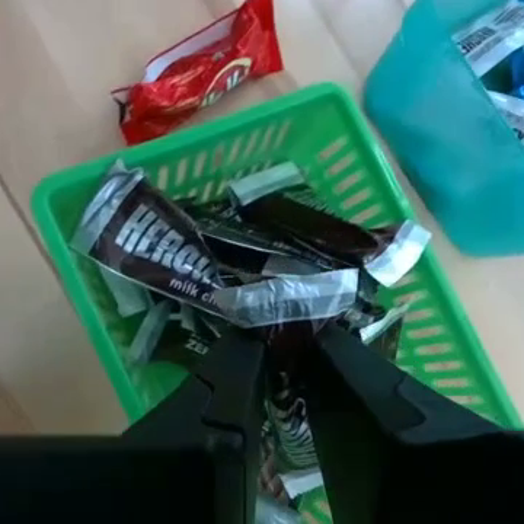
the green basket near (x=303, y=128) depth along approach from the gripper tips (cm): 9
end-effector offset to the red candy near (x=229, y=53) (cm; use signs: + is right and up and forward): (-2, 7, 12)
gripper lateral delta to the green basket near (x=303, y=128) (cm; use signs: + is right): 1
